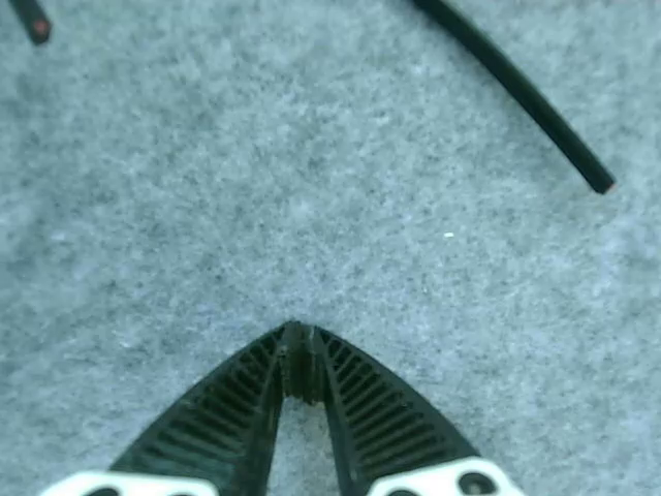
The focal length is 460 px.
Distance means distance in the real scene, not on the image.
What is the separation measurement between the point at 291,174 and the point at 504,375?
0.080m

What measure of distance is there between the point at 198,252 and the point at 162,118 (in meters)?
0.034

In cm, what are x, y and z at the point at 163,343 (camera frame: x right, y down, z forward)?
(-4.7, 2.6, 12.6)

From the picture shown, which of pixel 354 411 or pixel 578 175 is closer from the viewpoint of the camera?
pixel 354 411

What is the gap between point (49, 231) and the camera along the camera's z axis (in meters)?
0.116

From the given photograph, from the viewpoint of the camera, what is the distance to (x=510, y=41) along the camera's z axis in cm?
11.6

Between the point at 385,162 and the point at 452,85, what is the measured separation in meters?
0.026

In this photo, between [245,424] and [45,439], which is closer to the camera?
[245,424]

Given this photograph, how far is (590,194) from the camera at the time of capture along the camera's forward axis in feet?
0.399

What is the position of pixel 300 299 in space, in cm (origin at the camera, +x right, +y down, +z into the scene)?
(-1.0, 1.4, 12.5)

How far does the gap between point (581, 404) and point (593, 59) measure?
9.2 cm

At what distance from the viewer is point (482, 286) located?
12.1 cm

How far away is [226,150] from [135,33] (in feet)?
0.117

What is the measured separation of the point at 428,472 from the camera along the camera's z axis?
0.245 ft

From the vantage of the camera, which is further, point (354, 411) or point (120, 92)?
point (120, 92)

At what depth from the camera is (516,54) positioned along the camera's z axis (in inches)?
4.57

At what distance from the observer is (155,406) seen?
0.422 ft

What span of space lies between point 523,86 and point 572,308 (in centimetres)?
6.0

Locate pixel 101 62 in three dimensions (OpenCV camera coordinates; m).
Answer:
(-0.058, -0.045, 0.114)

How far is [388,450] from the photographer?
83 mm

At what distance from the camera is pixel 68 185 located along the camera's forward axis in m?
0.115
